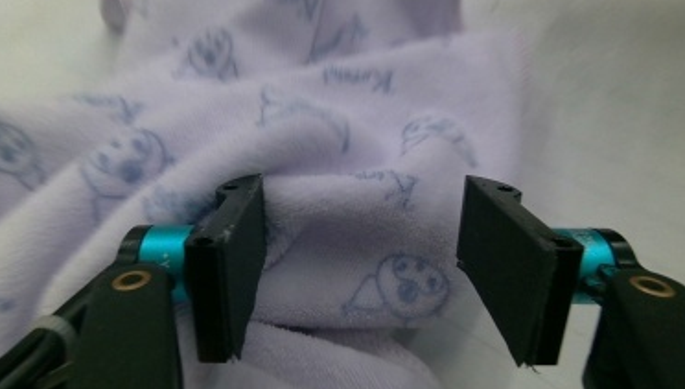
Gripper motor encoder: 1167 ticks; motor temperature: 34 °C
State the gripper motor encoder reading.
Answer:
1167 ticks
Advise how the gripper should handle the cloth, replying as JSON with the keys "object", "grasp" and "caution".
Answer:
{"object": "pale lavender printed cloth", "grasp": "pinch a raised fold between the two jaws", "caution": "lift slowly, since the soft fabric can slip or unfold"}
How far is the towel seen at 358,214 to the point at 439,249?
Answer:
Approx. 2.3 centimetres.
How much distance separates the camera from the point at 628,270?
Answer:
Approx. 7.2 centimetres.
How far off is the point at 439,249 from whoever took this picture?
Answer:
Approx. 10.0 centimetres.
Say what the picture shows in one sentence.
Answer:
An open black gripper is positioned over a crumpled pale purple cloth with blue cartoon drawings on a light surface.
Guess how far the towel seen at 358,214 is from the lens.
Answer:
Approx. 9.2 centimetres.
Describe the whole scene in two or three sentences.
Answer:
A soft, pale lavender cloth printed with blue cartoon animal faces lies rumpled on a whitish surface. Two black gripper jaws with bright teal parts behind them reach in from the left and right, with the cloth lying beyond the open gap between them.
